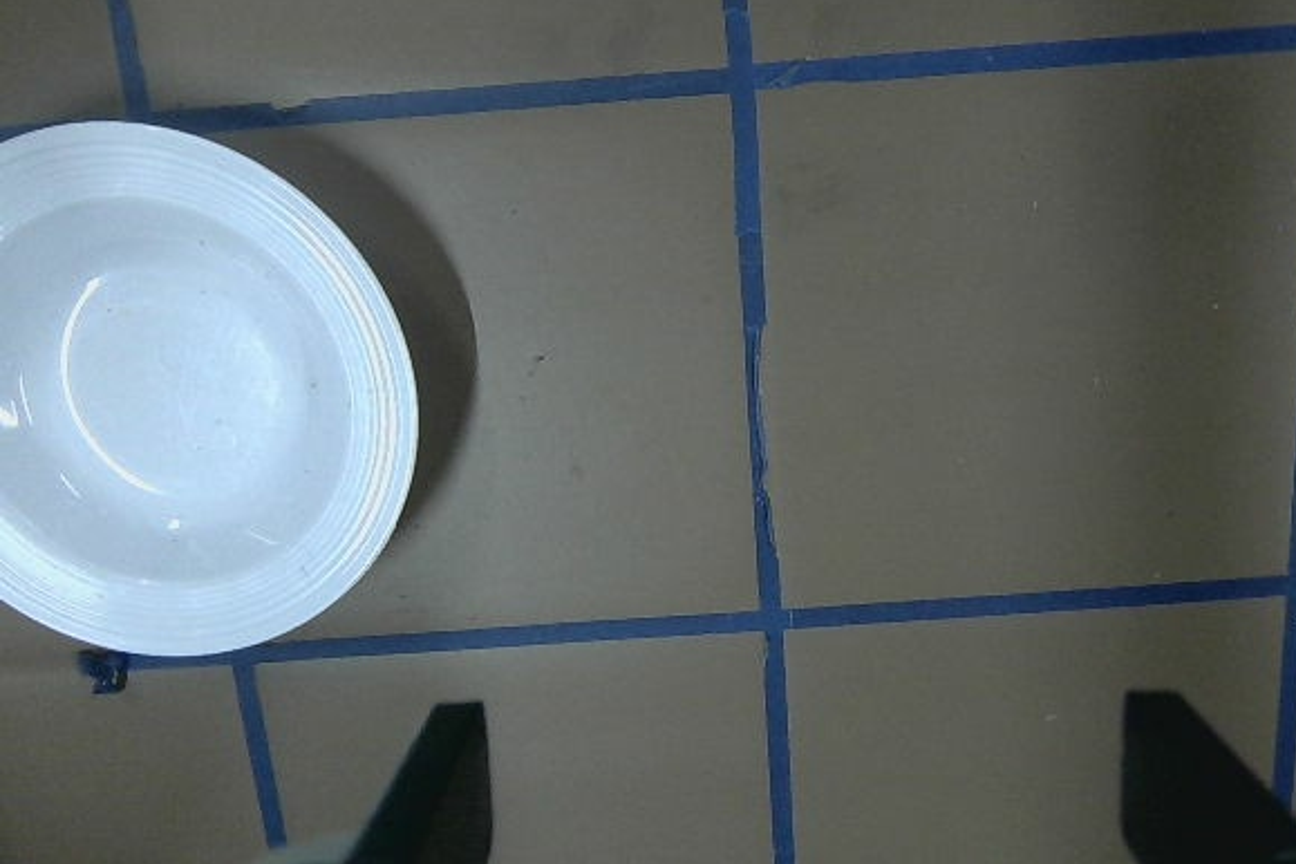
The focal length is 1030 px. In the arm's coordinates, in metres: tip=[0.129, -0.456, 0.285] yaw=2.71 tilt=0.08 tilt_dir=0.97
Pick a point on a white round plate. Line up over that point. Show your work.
White round plate: at (191, 419)
Spot straight below the gripper: (759, 367)
Error right in the image ≈ -0.242 m
Error up in the image ≈ -0.018 m
Image right, in the arm's axes = (cos(yaw), sin(yaw)) = (cos(2.71), sin(2.71)) = (-0.908, 0.418)
Image up, in the arm's axes = (-sin(yaw), cos(yaw)) = (-0.418, -0.908)
Move = error right × image right + error up × image up = -0.242 × (-0.908, 0.418) + (-0.018) × (-0.418, -0.908) = (0.227, -0.085) m
New position = tip + move = (0.129, -0.456) + (0.227, -0.085) = (0.356, -0.541) m
Distance to move = √(0.227² + (-0.085)²) = 0.242 m
Lined up to begin with (within 0.02 m)? 0.242 ≥ 0.02, so no
